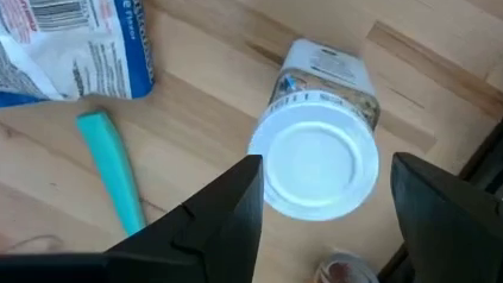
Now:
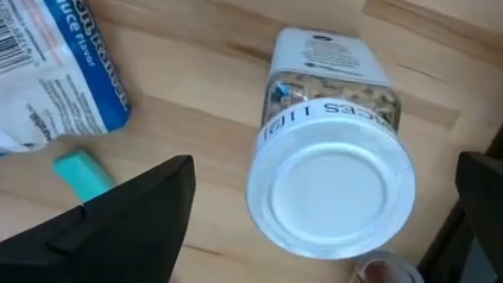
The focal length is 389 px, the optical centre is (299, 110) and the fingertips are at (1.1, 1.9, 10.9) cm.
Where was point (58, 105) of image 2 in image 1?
[98, 66]
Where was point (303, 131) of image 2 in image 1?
[301, 110]
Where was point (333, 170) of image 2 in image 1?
[317, 144]
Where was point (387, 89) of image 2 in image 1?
[371, 97]
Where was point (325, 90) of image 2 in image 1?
[323, 88]
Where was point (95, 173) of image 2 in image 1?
[110, 133]
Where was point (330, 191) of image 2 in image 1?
[312, 161]
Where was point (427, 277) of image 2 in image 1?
out of view
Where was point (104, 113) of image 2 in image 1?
[132, 81]
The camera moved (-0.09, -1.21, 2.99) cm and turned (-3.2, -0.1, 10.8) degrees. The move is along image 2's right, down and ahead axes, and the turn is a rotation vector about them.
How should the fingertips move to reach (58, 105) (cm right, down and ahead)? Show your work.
Same point in image 1: (98, 66)
Lens distortion: small
Corrected for the turn = (98, 66) rotated by (3.2, 0.1, -10.8) degrees = (91, 83)
Disparity in x = 91 - 58 = 33 px
Pixels from centre = 91 - 299 = -208 px
Depth = (focal length * move right - pixels from centre * move ahead) / disparity = (389 * (-0.09) - (-208) * 2.99) / 33 = (-35.01 - (-621.92)) / 33 = 586.91 / 33 = 17.8 cm
Right of the camera = (x - centre x) * depth / focal length = (58 - 299) * 17.8 / 389 = -11.0 cm
Down from the camera = (y - centre y) * depth / focal length = (105 - 110) * 17.8 / 389 = -0.2 cm
Offset = (right, down, depth) - fingertips = (-11.0, -0.2, 17.8) - (1.1, 1.9, 10.9) = (-12.1, -2.1, 6.9) cm
Would the fingertips close on that exact spot? no
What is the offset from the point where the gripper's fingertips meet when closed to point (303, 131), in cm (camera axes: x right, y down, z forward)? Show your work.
Same point in image 1: (301, 110)
Lens distortion: small
Corrected for the turn = (301, 110) rotated by (3.2, 0.1, -10.8) degrees = (300, 88)
Disparity in y = 88 - 131 = -43 px
Pixels from centre = 88 - 110 = -22 px
Depth = (focal length * move down - pixels from centre * move ahead) / disparity = (389 * (-1.21) - (-22) * 2.99) / (-43) = (-470.69 - (-65.78)) / (-43) = -404.91 / (-43) = 9.4 cm
Right of the camera = (x - centre x) * depth / focal length = (303 - 299) * 9.4 / 389 = 0.1 cm
Down from the camera = (y - centre y) * depth / focal length = (131 - 110) * 9.4 / 389 = 0.5 cm
Offset = (right, down, depth) - fingertips = (0.1, 0.5, 9.4) - (1.1, 1.9, 10.9) = (-1.0, -1.4, -1.5) cm
Would the fingertips close on that exact spot? maybe
